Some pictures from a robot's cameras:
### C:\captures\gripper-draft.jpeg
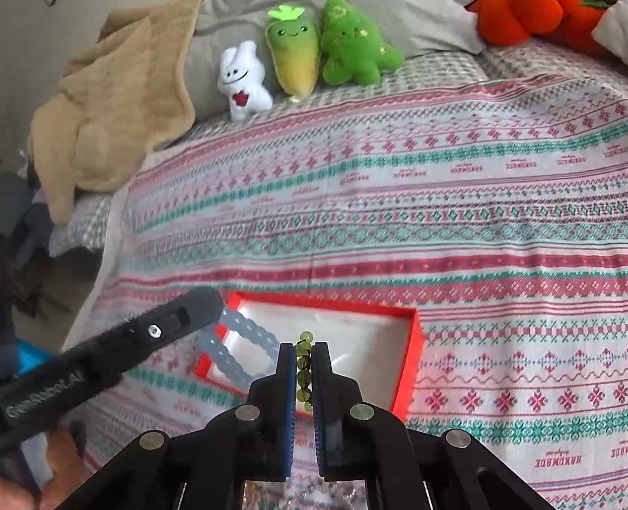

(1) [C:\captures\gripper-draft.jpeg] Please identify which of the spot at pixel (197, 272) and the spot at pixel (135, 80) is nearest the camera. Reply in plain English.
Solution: Measured from the camera, the closer of the spot at pixel (197, 272) and the spot at pixel (135, 80) is the spot at pixel (197, 272).
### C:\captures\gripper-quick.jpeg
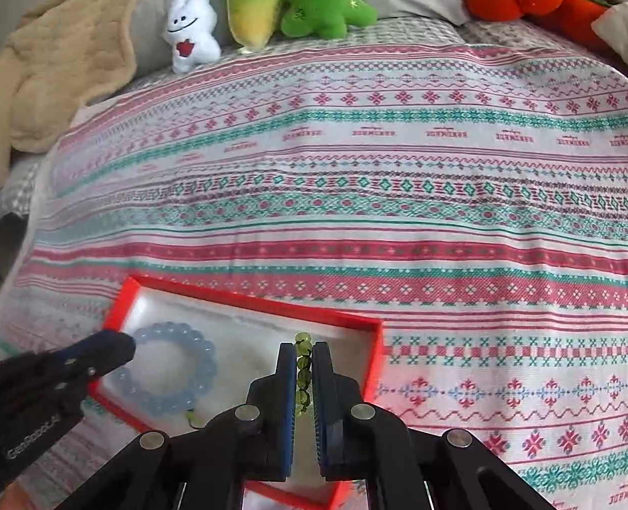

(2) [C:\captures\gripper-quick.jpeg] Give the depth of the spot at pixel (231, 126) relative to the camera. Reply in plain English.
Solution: Looking through the camera, the spot at pixel (231, 126) is about 13.3 inches away.
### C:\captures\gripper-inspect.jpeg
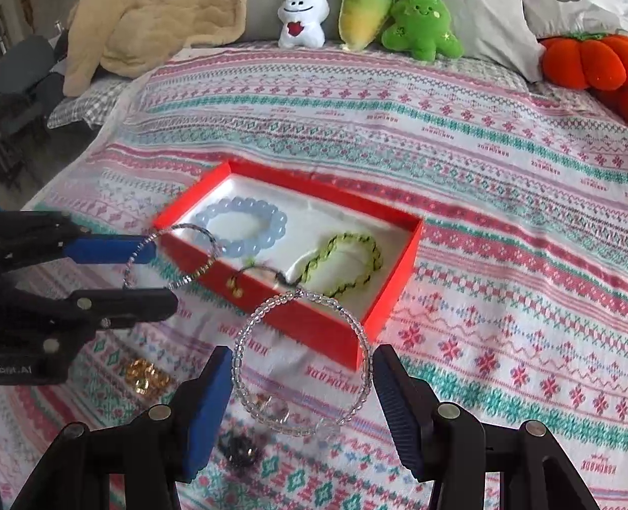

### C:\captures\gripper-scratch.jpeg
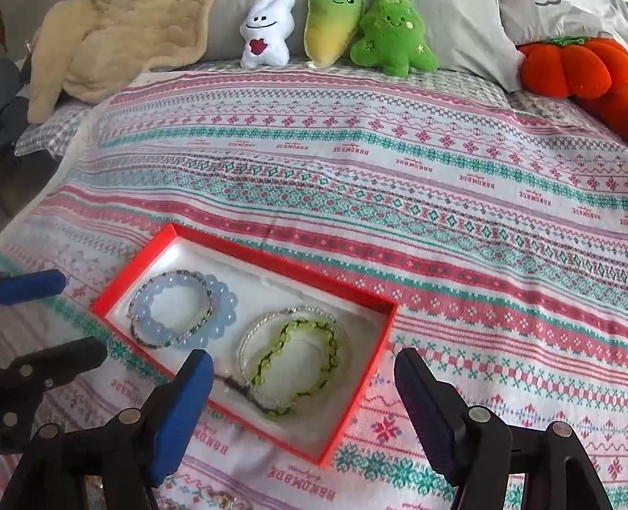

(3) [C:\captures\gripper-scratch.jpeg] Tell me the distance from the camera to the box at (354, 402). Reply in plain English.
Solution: The camera is separated from the box at (354, 402) by 5.0 inches.
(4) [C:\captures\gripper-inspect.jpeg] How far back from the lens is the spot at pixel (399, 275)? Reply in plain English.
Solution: The scene depth at the spot at pixel (399, 275) is 7.1 inches.
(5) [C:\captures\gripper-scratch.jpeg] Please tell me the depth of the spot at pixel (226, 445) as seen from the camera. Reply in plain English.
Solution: The distance between the lens and the spot at pixel (226, 445) is 6.3 inches.
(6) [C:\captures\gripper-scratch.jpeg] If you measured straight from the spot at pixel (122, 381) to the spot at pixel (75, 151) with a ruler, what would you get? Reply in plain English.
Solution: A string stretched from the spot at pixel (122, 381) to the spot at pixel (75, 151) would measure 26.0 inches.
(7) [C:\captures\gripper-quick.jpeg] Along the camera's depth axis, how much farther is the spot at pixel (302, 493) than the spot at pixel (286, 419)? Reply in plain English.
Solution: How much farther the spot at pixel (302, 493) is than the spot at pixel (286, 419) from the camera: 1.3 inches.
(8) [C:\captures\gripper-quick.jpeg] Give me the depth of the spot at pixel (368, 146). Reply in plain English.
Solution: The depth of the spot at pixel (368, 146) is 11.0 inches.
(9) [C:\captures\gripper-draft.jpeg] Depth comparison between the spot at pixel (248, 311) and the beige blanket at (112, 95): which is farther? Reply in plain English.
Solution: Of the spot at pixel (248, 311) and the beige blanket at (112, 95), the camera is farther from the beige blanket at (112, 95).
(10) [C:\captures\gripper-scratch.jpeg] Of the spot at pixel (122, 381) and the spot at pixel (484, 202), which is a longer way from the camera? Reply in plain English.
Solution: Given the spot at pixel (122, 381) and the spot at pixel (484, 202), the farther one from the lens is the spot at pixel (484, 202).
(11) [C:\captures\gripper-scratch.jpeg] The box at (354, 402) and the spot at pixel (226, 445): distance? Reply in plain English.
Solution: A string stretched from the box at (354, 402) to the spot at pixel (226, 445) would measure 3.8 inches.
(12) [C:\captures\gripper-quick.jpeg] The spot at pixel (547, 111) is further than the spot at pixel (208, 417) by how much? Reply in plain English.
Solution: Behind the spot at pixel (208, 417), at a greater camera distance, sits the spot at pixel (547, 111), by 3.4 inches.
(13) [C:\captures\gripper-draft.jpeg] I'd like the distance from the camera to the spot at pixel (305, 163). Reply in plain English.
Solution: The depth of the spot at pixel (305, 163) is 17.5 inches.
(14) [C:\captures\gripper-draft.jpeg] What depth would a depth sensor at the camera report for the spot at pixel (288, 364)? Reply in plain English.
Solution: From where the picture was taken, the spot at pixel (288, 364) is about 4.0 inches away.
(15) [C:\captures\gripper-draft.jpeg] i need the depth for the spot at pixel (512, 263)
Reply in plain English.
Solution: The spot at pixel (512, 263) sits 9.5 inches from the camera.
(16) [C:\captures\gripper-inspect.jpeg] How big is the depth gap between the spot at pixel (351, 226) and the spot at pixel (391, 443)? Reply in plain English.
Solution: The front-to-back separation from the spot at pixel (391, 443) back to the spot at pixel (351, 226) is 2.5 inches.
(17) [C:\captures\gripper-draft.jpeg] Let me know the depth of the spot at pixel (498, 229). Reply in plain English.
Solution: The camera sees the spot at pixel (498, 229) at a depth of 10.8 inches.
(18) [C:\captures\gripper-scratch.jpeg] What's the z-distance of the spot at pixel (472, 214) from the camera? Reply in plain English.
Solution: The z-distance from the camera to the spot at pixel (472, 214) is 10.8 inches.
